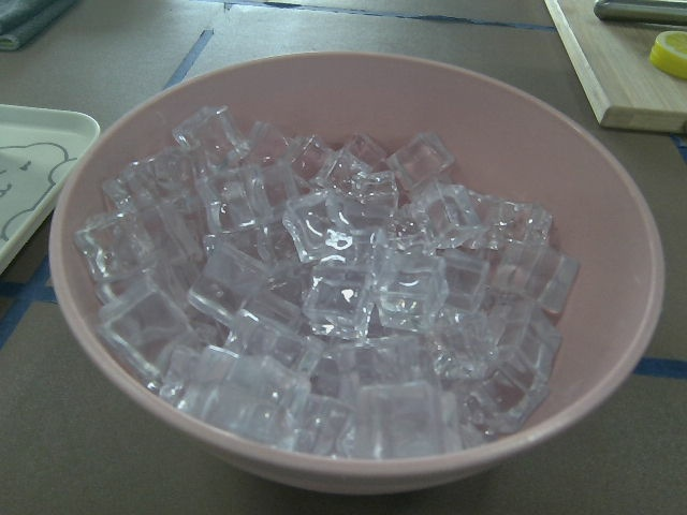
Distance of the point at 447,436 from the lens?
Approximately 12.9 cm.
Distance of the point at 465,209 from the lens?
Approximately 22.5 cm.
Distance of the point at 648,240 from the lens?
Approximately 16.6 cm.
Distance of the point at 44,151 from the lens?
Approximately 33.6 cm.
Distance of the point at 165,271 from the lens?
Approximately 18.3 cm.
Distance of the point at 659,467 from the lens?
Approximately 20.8 cm.
